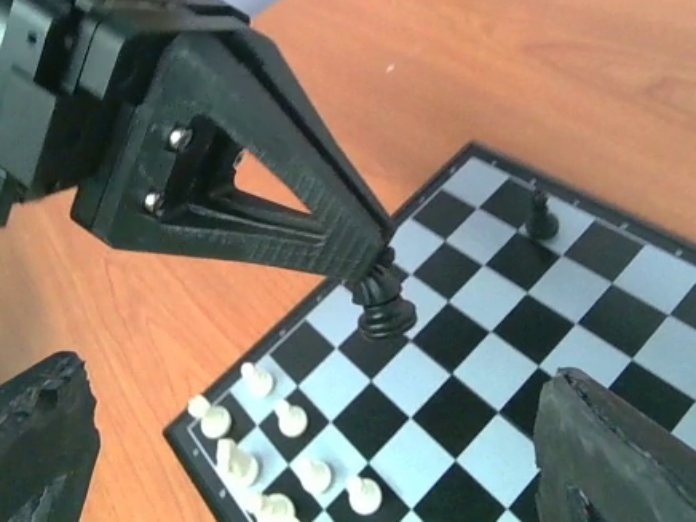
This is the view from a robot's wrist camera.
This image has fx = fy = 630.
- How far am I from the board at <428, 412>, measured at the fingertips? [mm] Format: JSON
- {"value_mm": 256}
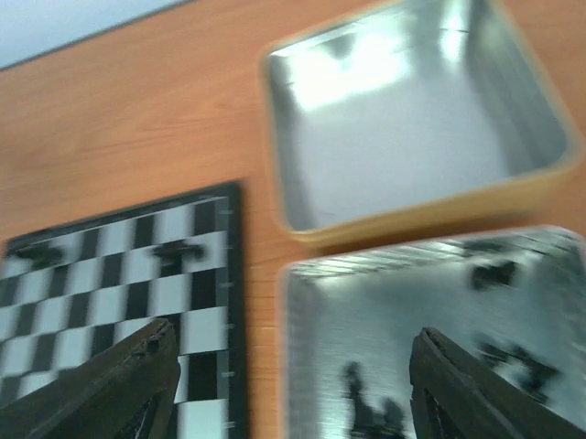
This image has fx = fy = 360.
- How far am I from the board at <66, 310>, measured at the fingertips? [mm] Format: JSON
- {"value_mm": 309}
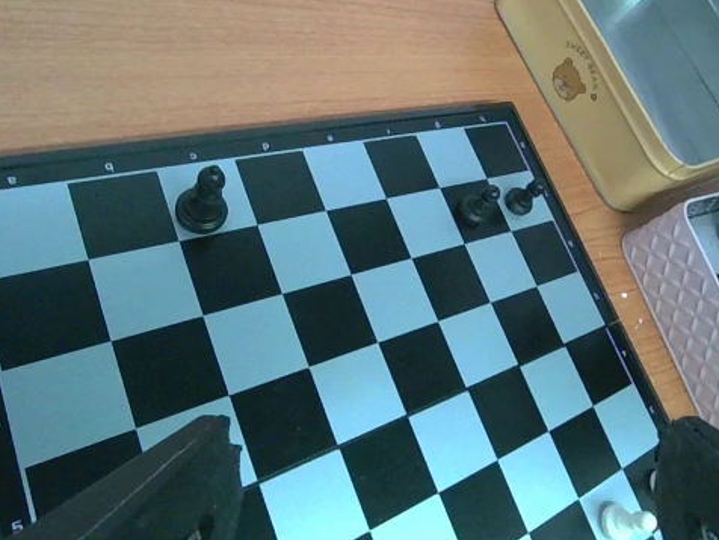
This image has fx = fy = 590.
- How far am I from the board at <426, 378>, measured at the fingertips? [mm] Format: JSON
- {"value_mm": 160}
